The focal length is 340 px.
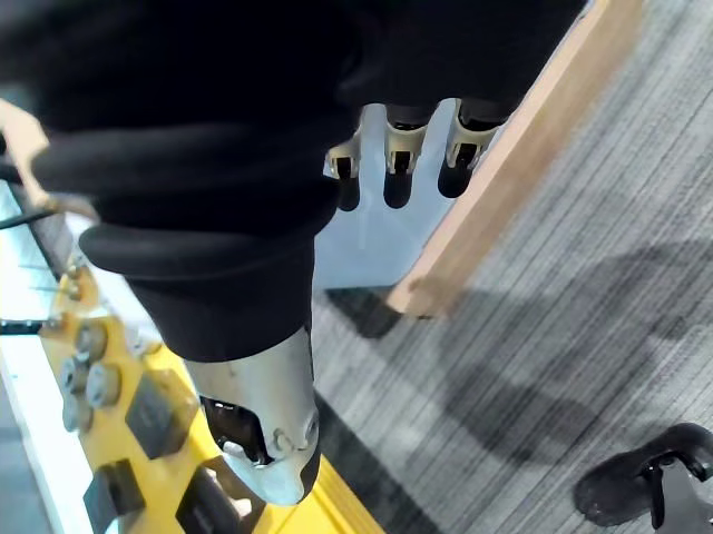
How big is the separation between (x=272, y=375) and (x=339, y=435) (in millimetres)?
653

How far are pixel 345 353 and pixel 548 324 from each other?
362 millimetres

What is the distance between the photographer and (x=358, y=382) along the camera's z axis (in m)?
0.66

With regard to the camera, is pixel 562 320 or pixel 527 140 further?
pixel 562 320

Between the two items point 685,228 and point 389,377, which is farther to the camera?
point 389,377

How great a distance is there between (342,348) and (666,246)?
1.751 ft

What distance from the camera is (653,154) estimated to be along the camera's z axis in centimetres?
47.1

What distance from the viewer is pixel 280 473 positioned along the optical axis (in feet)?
0.35

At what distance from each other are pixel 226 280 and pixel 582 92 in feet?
1.85

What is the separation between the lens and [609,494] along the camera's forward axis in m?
0.45

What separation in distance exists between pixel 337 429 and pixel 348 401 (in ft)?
0.21

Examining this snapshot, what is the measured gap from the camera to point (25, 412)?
950 mm

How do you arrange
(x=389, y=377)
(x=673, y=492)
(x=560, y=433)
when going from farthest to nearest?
1. (x=389, y=377)
2. (x=560, y=433)
3. (x=673, y=492)

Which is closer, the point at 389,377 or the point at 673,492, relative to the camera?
the point at 673,492

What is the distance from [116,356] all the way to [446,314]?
0.65 m

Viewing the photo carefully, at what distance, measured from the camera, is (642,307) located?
460 millimetres

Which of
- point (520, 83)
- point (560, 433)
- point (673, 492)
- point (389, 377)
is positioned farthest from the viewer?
point (389, 377)

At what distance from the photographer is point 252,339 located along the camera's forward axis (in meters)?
0.08

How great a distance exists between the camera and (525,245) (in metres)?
0.54

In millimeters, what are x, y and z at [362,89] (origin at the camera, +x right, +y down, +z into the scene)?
(3, -34, 61)

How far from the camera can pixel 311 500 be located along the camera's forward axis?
1.437ft

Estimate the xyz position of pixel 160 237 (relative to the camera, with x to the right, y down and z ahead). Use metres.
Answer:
(-0.031, -0.007, 0.056)

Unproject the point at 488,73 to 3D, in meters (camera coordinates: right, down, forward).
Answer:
(0.028, -0.040, 0.067)
